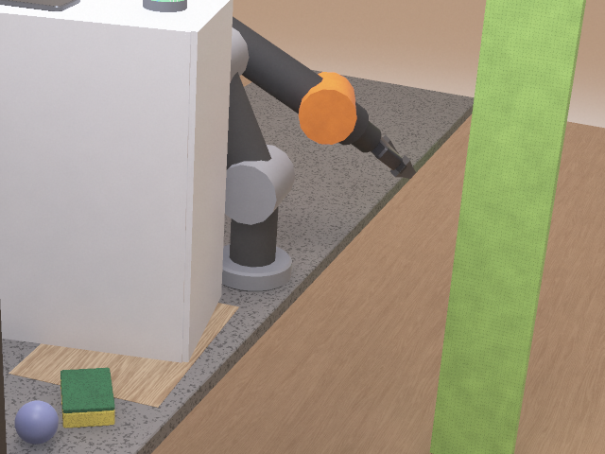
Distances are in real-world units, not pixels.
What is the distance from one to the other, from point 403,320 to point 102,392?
2.355m

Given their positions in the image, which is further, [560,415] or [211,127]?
[560,415]

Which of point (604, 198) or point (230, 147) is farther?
point (604, 198)

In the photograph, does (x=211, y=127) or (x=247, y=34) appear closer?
(x=211, y=127)

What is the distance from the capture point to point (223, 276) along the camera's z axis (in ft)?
6.623

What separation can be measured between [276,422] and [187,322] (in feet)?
5.228

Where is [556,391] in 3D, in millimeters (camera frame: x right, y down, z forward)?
(761, 492, 3546)

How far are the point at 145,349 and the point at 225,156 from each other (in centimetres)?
33.2

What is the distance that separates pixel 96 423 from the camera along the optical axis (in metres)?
1.605

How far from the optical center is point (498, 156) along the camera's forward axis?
9.285ft

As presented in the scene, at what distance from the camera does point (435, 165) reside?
208.75 inches

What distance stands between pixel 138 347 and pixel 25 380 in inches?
6.90

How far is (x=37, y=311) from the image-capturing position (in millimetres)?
1785

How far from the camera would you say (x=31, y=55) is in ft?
5.339

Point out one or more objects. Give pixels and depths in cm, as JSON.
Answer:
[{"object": "sponge", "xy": [87, 397], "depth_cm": 161.8}]

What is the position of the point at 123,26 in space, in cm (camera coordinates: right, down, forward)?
(-24.1, -27.0, 159.1)

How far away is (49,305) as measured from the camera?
5.830ft

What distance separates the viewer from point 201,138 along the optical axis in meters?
1.687
